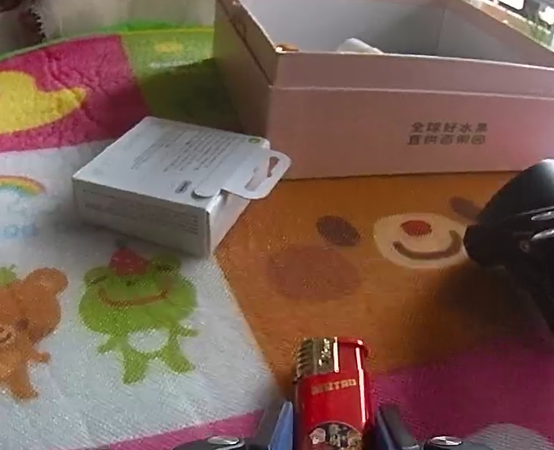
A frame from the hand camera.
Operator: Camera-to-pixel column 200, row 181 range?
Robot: 239 mm
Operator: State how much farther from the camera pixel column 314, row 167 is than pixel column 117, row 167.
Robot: 43 mm
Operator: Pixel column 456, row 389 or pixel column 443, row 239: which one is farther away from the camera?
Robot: pixel column 443, row 239
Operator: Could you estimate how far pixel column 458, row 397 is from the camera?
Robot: 184 mm
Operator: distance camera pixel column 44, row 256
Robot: 228 mm
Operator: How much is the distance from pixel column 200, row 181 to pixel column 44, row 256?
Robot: 74 mm
